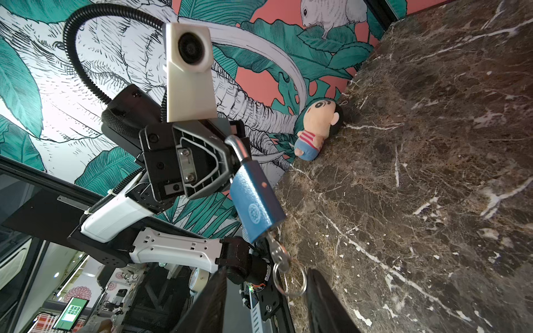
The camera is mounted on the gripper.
<question>Suppose a leash fixed at the camera lets a toy go as far as the blue padlock at most. Could the toy get to the plush doll?</question>
<answer>no</answer>
<question>If the plush doll and the blue padlock were towed in a line straight toward the camera, would the blue padlock be in front?</question>
<answer>yes</answer>
